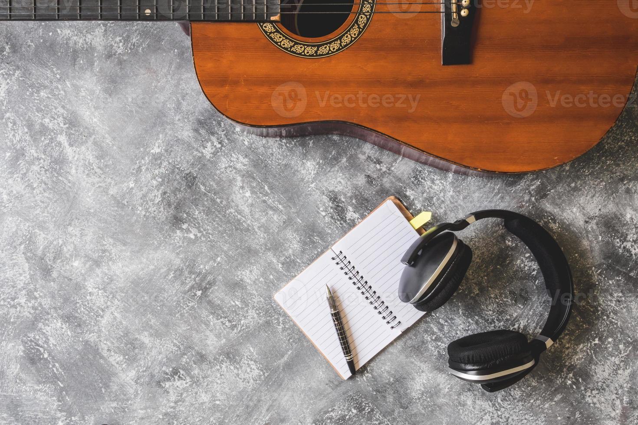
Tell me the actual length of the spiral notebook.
24.2 cm.
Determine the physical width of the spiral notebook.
17.1 cm.
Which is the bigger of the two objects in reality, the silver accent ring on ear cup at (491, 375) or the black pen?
The black pen.
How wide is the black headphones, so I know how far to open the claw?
18.9 cm.
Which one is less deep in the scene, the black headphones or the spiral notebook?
The black headphones.
